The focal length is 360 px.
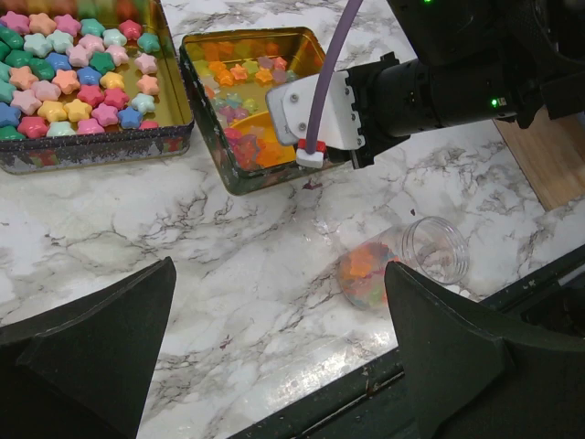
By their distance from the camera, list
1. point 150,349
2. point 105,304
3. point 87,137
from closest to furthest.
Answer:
1. point 105,304
2. point 150,349
3. point 87,137

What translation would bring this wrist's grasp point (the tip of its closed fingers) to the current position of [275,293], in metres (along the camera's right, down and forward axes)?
(-0.014, 0.053, 0.222)

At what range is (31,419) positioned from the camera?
2.73 inches

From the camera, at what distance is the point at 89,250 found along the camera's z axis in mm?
321

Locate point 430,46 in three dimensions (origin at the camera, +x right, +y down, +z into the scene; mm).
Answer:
(83, -109, 217)

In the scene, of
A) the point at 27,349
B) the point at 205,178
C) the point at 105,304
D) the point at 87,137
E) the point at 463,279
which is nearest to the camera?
the point at 27,349

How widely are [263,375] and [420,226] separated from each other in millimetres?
200

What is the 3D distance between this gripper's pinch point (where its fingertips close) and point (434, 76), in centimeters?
18.8

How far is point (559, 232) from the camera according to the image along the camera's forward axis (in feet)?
1.89

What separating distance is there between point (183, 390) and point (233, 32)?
14.65 inches

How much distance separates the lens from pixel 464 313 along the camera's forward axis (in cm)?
8.9

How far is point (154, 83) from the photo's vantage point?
37.8cm

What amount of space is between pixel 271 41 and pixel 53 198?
301mm

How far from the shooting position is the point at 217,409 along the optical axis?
31.6 cm

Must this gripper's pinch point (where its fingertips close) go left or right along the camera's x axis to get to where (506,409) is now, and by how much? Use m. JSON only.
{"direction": "right", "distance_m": 0.046}

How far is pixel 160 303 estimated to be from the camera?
0.434 ft

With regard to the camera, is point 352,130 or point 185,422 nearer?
point 352,130

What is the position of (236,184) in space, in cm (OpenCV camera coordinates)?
(-6.0, -4.0, 36.4)

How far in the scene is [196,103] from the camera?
36.9 centimetres

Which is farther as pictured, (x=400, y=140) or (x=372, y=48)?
(x=372, y=48)

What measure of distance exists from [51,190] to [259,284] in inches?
8.38

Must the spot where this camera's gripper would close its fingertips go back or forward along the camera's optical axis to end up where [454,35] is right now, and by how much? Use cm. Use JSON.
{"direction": "forward", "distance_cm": 5.9}

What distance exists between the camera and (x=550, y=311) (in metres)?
0.50

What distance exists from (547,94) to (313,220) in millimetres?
253

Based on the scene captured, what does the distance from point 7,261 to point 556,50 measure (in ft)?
1.37

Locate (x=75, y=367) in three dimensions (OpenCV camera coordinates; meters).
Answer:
(-0.051, 0.033, 0.082)

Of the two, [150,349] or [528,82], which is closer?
[150,349]
